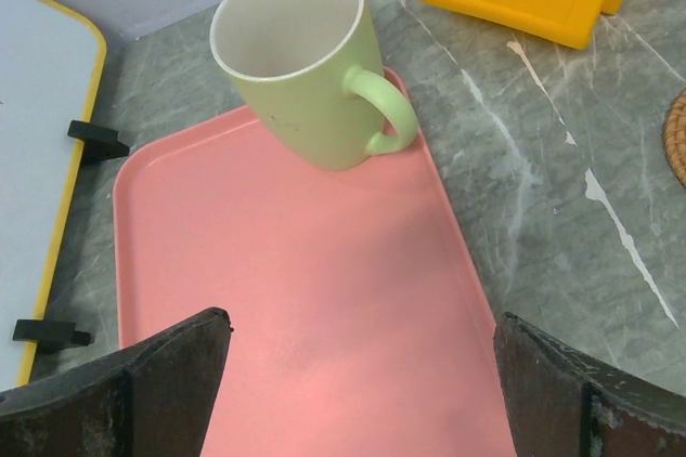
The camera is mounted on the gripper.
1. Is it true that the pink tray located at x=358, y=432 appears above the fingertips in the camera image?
no
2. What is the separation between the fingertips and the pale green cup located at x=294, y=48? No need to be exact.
199 mm
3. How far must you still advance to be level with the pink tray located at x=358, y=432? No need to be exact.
7 mm
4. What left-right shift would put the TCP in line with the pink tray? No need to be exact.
left by 5 mm
